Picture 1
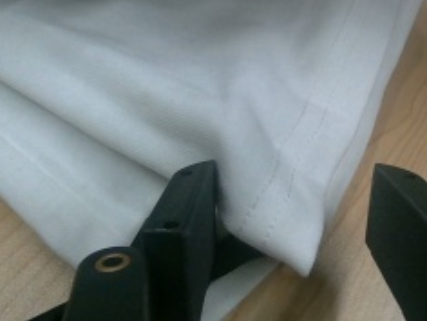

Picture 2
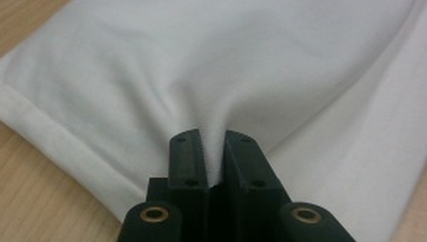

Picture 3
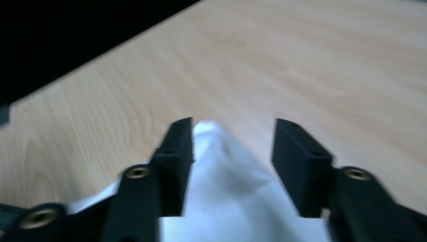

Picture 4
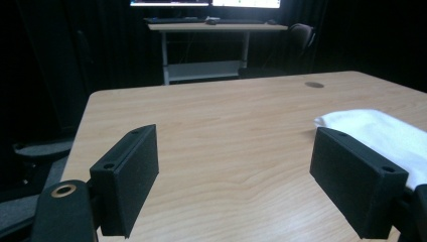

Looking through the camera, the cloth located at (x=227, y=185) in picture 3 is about 17.6 cm away.
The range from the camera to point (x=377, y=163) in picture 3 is 16.7 cm.
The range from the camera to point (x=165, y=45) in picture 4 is 177.8 cm.
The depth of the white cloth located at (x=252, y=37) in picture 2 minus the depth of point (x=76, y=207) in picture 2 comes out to 5.2 cm.
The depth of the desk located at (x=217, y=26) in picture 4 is 153.2 cm.
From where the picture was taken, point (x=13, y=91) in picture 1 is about 12.7 cm away.
